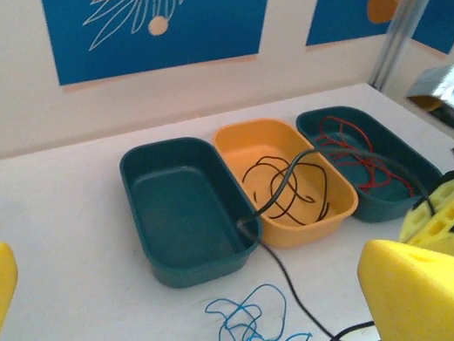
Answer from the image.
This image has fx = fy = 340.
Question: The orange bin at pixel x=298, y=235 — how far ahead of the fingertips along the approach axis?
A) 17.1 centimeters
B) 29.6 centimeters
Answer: B)

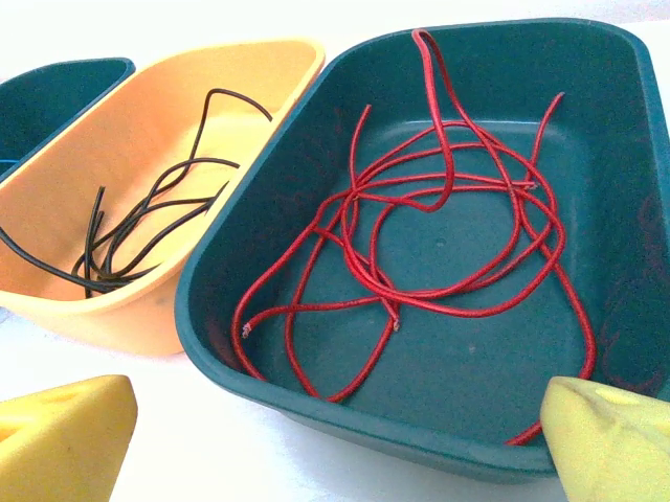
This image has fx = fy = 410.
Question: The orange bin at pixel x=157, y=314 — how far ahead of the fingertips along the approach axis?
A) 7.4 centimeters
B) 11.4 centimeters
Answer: A)

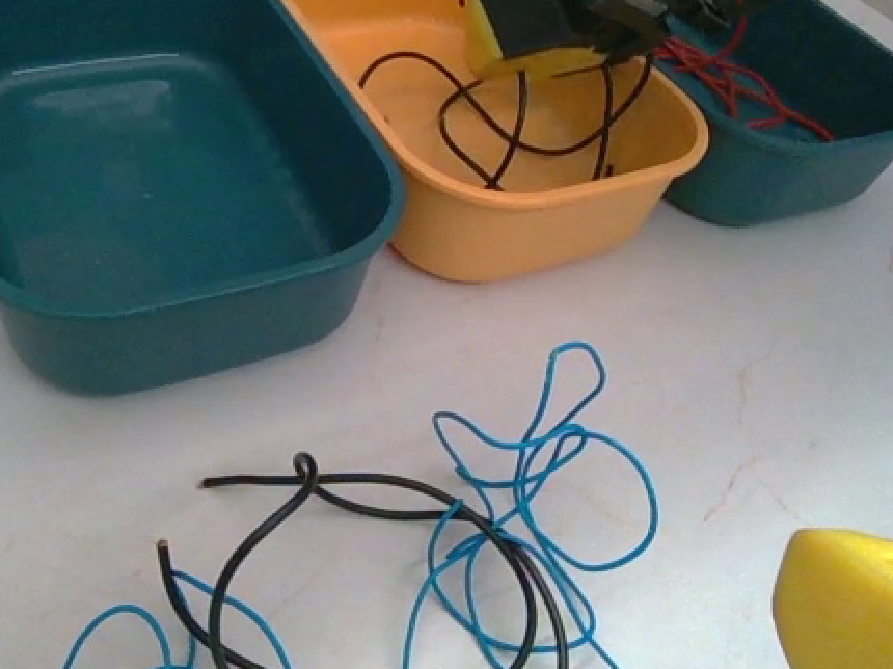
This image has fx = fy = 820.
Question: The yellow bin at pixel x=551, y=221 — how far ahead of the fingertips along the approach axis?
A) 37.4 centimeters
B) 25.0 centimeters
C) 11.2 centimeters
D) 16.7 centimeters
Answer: B)

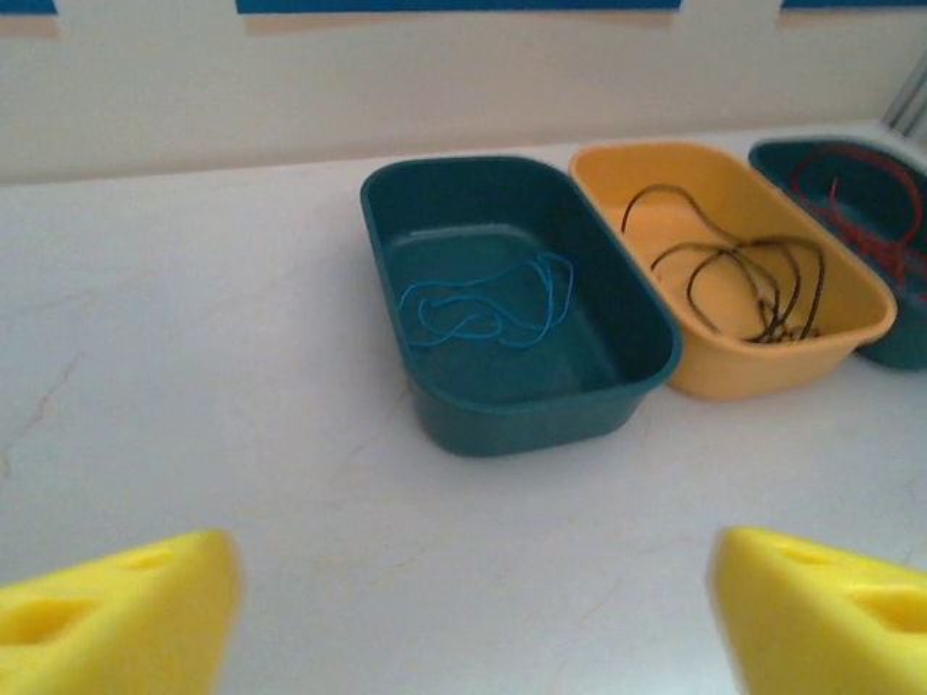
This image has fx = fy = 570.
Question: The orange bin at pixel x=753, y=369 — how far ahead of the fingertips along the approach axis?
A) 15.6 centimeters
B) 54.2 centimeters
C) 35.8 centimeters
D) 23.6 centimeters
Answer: D)

